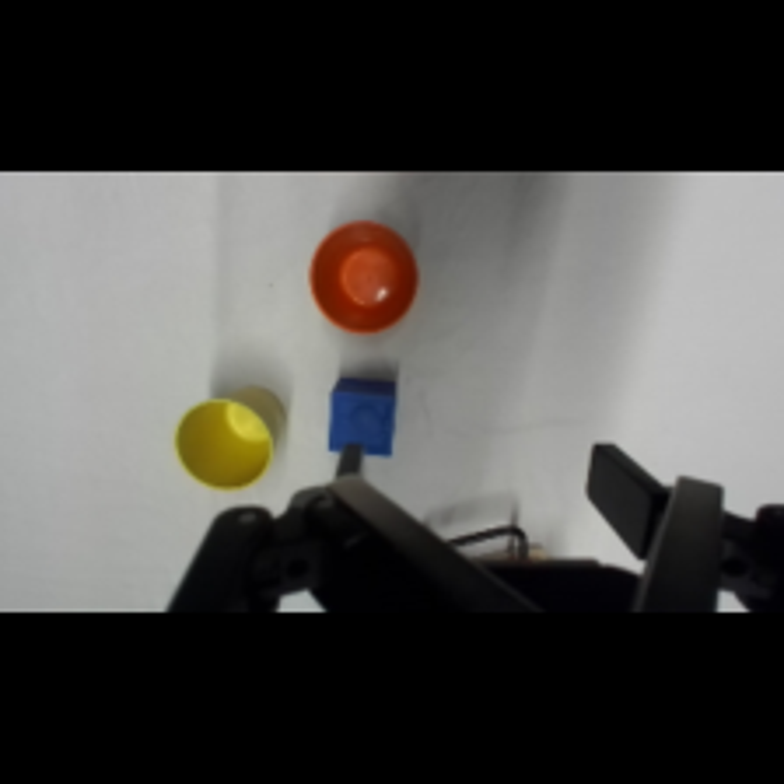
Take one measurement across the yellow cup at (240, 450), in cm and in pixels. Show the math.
True size ≈ 8.5 cm
Edge pixels: (214, 399), (255, 480)
Apparent size = sqrt((255 - 214)^2 + (480 - 399)^2) = 91 px
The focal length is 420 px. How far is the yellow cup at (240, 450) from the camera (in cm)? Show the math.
Depth = focal length * true size / apparent size = 420 * 8.5 / 91 = 39.2 cm
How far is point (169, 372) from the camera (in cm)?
41.4
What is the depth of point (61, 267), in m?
0.389
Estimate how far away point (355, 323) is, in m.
0.351
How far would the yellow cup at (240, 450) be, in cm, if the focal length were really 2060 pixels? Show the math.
Depth = focal length * true size / apparent size = 2060 * 8.5 / 91 = 192.4 cm
